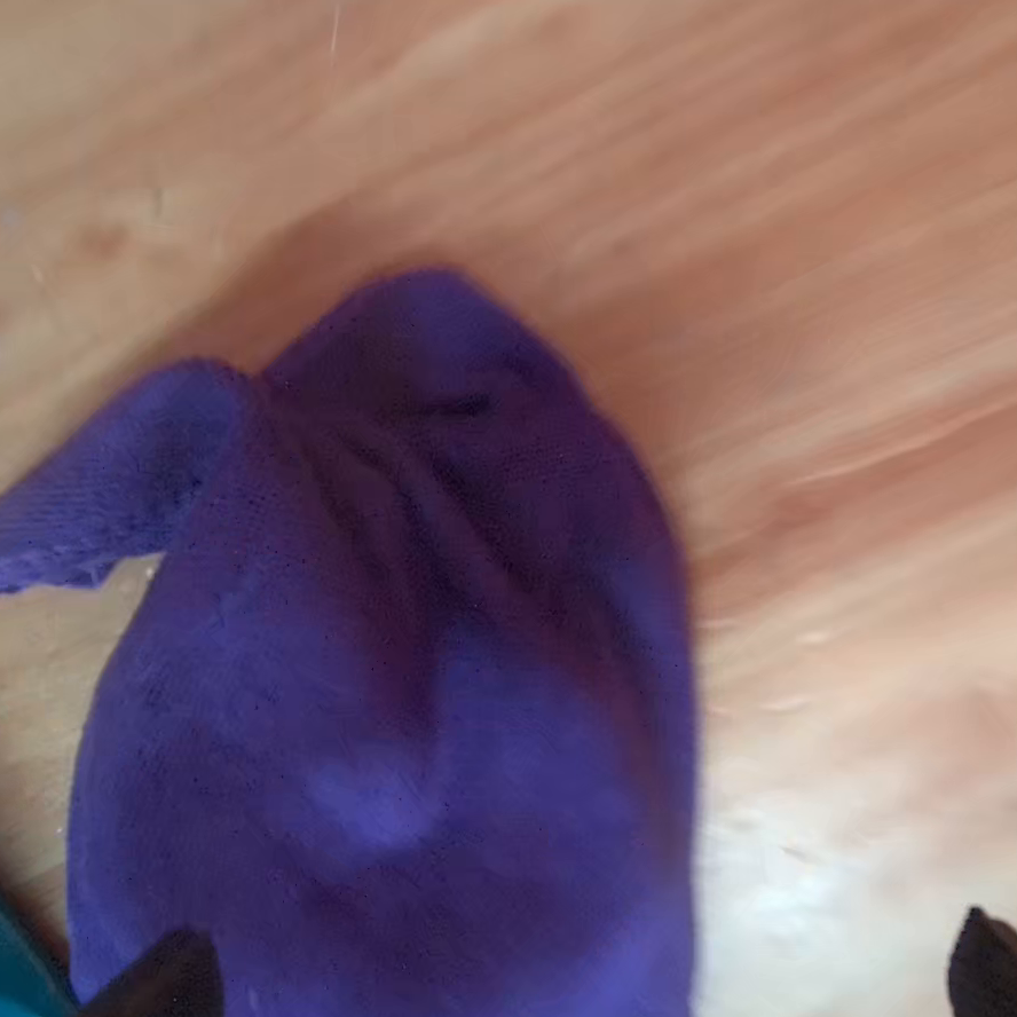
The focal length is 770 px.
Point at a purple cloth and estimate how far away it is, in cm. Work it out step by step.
Position in the image: (387, 753)
Edges: (69, 884), (690, 676)
Apparent size = √((690 − 69)² + (884 − 676)²) = 655 px
Real size ≈ 11.7 cm
Depth = focal length × real size ÷ apparent size = 770 × 11.7 ÷ 655 = 13.8 cm
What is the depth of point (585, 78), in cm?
16.6
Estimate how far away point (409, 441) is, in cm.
15.8
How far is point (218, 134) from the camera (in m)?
0.17
